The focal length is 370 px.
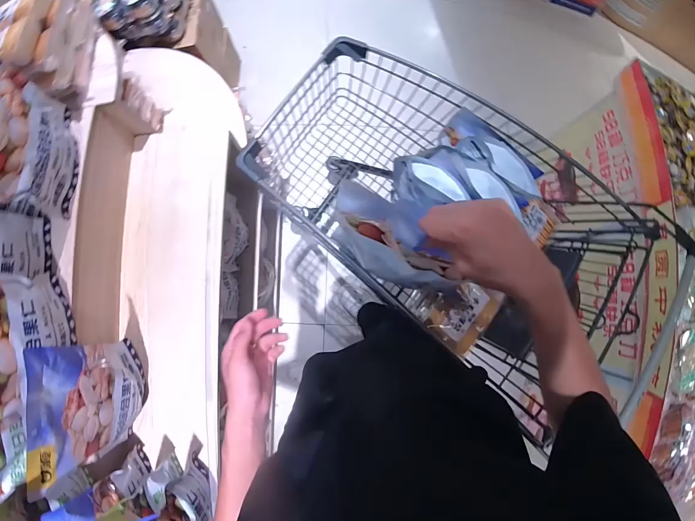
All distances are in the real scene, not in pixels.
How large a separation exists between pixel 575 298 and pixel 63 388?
4.315 feet

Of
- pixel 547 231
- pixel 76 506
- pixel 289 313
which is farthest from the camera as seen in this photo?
pixel 289 313

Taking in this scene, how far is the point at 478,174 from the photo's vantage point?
2.049 ft

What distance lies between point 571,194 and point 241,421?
121.1 centimetres

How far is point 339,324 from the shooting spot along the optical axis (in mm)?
1330

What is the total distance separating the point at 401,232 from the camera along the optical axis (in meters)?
0.369

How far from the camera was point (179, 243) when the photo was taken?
60.7cm

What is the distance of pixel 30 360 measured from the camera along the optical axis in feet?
0.941

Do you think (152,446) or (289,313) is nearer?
(152,446)

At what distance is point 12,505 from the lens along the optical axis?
22.7cm

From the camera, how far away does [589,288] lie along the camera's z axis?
0.992m

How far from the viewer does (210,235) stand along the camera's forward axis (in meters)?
0.593

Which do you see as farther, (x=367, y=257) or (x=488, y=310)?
(x=488, y=310)

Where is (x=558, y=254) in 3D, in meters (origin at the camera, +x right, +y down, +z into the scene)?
(0.470, -0.020, 0.726)

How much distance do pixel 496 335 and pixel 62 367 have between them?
790mm

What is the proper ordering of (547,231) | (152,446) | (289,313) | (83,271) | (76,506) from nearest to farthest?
(76,506), (83,271), (152,446), (547,231), (289,313)

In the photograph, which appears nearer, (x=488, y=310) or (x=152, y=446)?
(x=152, y=446)

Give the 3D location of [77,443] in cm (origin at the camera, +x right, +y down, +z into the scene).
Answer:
(-35.5, 24.8, 35.9)

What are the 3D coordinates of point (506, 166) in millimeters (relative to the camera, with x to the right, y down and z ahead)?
(310, -179, 652)

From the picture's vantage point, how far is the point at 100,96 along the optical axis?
0.462 metres

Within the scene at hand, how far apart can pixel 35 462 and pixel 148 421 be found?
0.983 feet

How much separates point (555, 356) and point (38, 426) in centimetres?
56.3

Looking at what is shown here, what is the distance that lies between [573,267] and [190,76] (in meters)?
0.986
